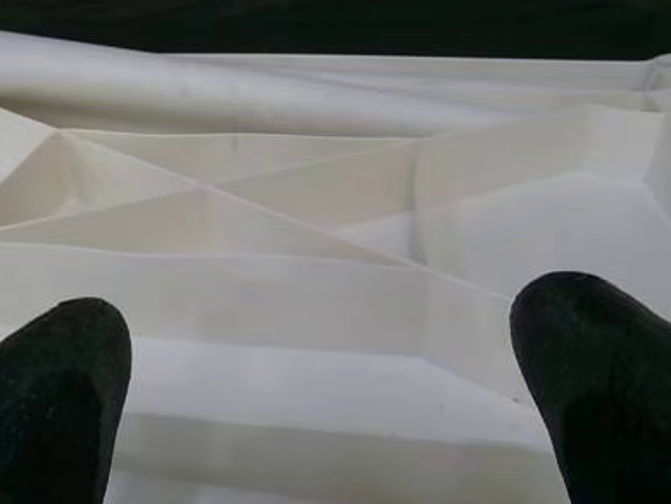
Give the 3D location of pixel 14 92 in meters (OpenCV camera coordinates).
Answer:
(-0.161, -0.080, 0.340)

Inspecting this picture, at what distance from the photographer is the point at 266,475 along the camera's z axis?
0.492ft

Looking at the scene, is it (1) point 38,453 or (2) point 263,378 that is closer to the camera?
(1) point 38,453

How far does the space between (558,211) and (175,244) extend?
15.1cm

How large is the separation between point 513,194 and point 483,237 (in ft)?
0.145

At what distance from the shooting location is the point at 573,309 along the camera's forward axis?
0.092m

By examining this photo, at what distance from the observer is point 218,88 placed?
0.335 metres

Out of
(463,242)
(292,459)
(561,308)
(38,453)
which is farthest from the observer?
(463,242)

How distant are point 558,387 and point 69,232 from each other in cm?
18.9

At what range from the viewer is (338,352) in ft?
0.671

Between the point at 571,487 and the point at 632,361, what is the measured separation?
0.070 feet

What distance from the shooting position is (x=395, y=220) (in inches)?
11.35

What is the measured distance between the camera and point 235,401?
0.603 ft

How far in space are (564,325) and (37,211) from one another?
0.777ft

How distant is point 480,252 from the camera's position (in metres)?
0.259

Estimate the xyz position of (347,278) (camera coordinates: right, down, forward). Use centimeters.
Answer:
(0.3, 0.8, 20.0)

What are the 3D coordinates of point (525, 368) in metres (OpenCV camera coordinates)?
(0.026, 0.016, 0.103)

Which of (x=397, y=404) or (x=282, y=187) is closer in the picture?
(x=397, y=404)

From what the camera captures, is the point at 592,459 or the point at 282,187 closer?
the point at 592,459

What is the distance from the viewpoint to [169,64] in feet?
1.131

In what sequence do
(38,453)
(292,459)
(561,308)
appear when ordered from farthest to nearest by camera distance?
(292,459)
(561,308)
(38,453)

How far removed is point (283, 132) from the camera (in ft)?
1.077

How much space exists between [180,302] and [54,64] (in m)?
0.194
